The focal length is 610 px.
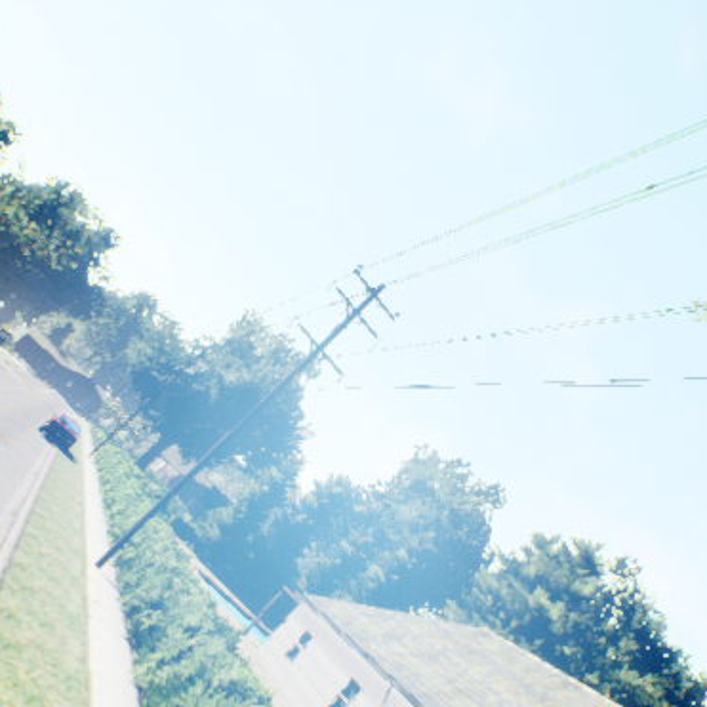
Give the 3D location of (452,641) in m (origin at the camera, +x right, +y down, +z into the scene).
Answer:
(4.08, 11.92, 23.71)

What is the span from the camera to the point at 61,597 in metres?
11.3

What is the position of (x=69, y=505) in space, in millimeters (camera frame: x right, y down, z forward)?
(-9883, 5417, 20614)

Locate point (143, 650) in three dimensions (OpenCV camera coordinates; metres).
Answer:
(-4.03, 5.75, 11.02)

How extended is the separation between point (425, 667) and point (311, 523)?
105 ft

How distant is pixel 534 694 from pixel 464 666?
2748mm

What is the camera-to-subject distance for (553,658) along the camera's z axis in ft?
155

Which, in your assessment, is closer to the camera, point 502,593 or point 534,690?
point 534,690

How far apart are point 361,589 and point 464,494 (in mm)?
16190

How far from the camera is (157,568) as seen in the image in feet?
48.7

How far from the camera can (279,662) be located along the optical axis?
2497 centimetres

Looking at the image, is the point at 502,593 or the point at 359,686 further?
the point at 502,593

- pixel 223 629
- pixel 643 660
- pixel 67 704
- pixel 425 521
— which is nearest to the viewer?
pixel 67 704

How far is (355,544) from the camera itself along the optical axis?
55054mm

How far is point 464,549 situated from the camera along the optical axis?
67.6 metres

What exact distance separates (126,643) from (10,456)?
11.2m

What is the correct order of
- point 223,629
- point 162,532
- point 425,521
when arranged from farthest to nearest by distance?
point 425,521, point 162,532, point 223,629

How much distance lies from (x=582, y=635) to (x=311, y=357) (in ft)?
227

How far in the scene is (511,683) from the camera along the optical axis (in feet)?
65.8

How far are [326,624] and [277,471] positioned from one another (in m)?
27.3

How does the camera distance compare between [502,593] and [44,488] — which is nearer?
[44,488]

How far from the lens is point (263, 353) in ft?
215

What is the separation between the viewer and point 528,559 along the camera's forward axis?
56.1m
